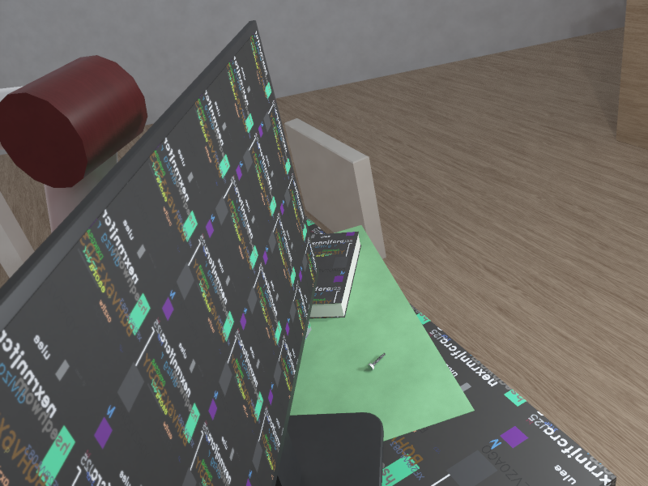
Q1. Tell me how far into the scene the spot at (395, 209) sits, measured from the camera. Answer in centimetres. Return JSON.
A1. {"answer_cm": 240.9}

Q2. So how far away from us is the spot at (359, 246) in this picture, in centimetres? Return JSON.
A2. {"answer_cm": 102.1}

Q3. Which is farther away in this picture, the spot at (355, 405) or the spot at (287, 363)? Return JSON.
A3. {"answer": "spot at (355, 405)"}

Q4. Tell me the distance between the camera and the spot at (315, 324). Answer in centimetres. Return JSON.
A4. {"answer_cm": 87.6}

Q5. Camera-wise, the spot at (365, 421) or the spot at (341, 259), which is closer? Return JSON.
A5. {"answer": "spot at (365, 421)"}

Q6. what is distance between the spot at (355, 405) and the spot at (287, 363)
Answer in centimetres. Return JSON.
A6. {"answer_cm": 16.5}

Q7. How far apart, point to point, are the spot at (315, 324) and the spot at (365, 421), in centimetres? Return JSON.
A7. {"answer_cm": 21.5}

